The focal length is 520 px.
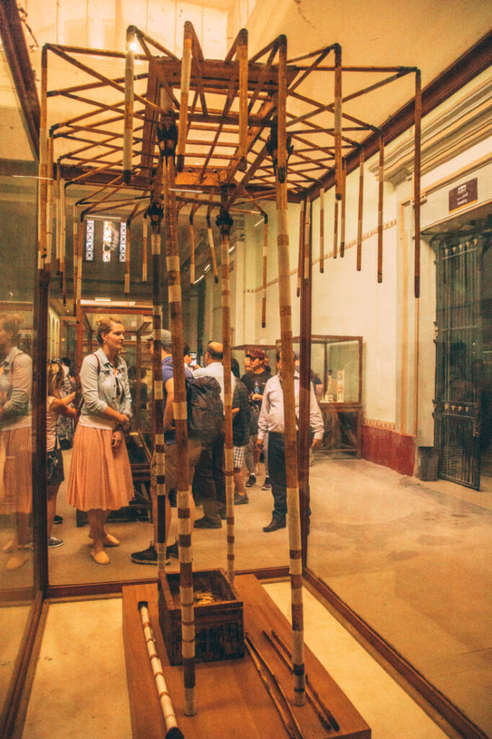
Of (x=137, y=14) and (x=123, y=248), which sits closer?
(x=137, y=14)

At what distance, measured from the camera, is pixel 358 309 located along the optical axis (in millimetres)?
2646

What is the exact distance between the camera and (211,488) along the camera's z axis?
2.61 meters

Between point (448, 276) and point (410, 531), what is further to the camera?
point (410, 531)

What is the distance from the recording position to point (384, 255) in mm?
2504

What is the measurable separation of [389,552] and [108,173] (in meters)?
2.06

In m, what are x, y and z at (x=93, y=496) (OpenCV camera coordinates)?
(-0.75, 0.63, 2.54)

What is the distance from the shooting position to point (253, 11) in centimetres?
179

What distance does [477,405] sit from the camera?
1697 mm

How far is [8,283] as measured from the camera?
5.00 ft

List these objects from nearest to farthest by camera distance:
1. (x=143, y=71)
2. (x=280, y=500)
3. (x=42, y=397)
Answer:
(x=143, y=71), (x=42, y=397), (x=280, y=500)

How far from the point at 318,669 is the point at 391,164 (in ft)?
6.75

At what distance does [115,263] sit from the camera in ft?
7.73

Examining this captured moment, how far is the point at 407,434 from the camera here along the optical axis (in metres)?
2.18

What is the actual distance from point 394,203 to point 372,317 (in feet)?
1.83

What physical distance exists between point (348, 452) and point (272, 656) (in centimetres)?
120

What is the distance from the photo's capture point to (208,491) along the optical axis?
2604 mm

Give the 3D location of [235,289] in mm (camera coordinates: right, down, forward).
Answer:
(-54, -409, 2650)

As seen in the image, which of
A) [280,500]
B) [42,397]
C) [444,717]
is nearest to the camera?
[444,717]

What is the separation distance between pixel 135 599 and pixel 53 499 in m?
0.78

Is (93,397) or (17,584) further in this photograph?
(93,397)

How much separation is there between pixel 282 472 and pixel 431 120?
184 centimetres

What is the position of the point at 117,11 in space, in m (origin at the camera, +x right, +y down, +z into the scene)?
(-0.44, -1.23, 1.78)
